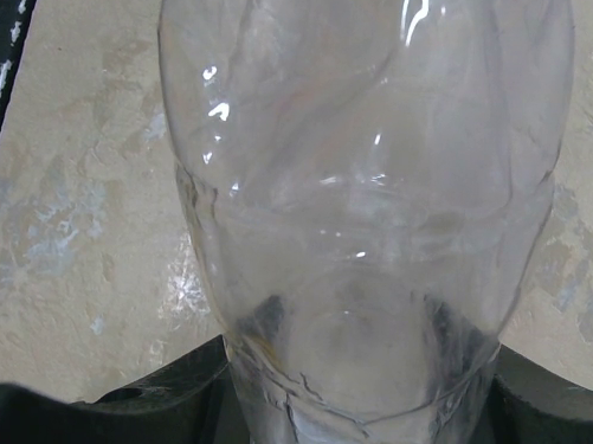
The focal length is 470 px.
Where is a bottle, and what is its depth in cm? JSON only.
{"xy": [366, 109], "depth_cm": 24.6}
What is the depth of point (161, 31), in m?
0.23
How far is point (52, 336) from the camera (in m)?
0.24
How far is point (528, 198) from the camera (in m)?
0.26
